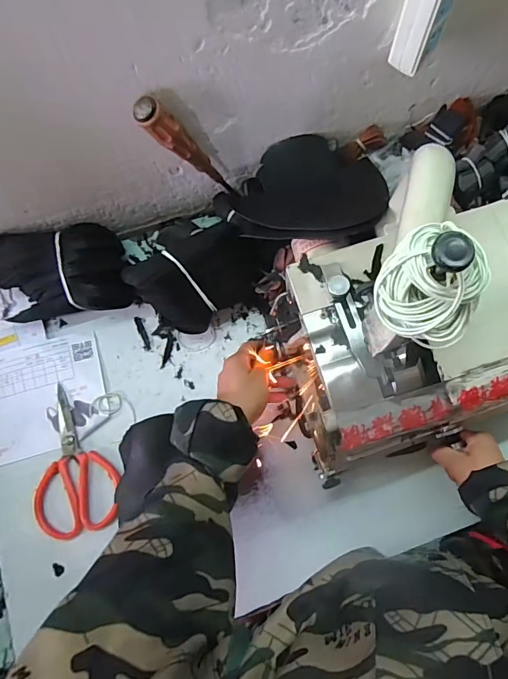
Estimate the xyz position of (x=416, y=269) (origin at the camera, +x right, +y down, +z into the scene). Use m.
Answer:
(0.097, -0.041, 0.235)

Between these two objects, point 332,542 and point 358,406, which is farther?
point 332,542

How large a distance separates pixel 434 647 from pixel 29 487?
49.5cm

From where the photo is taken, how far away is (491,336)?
1.379 feet

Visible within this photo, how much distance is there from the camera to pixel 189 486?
1.296ft

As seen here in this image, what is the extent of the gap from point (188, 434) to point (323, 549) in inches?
9.69

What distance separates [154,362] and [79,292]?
128 mm

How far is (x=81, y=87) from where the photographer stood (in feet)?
2.25

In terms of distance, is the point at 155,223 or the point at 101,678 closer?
the point at 101,678

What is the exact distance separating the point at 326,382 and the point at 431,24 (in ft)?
1.17

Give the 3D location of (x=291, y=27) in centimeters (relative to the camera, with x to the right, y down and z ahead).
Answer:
(4.1, -30.4, 41.2)

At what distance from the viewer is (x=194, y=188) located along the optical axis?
1.981 feet

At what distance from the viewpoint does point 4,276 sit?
2.017ft

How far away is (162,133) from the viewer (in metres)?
0.45

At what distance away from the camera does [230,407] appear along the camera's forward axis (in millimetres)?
427

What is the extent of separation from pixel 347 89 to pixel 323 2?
117 millimetres

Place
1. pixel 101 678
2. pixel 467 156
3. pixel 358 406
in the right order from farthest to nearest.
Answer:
1. pixel 467 156
2. pixel 358 406
3. pixel 101 678

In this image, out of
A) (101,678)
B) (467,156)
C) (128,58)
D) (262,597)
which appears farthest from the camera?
(128,58)

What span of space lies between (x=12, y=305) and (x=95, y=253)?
0.504 ft

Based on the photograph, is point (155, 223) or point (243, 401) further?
point (155, 223)

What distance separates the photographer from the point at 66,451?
57.8 cm

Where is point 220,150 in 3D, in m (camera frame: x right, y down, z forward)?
(-0.035, -0.238, 0.545)

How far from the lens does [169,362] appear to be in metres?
0.60
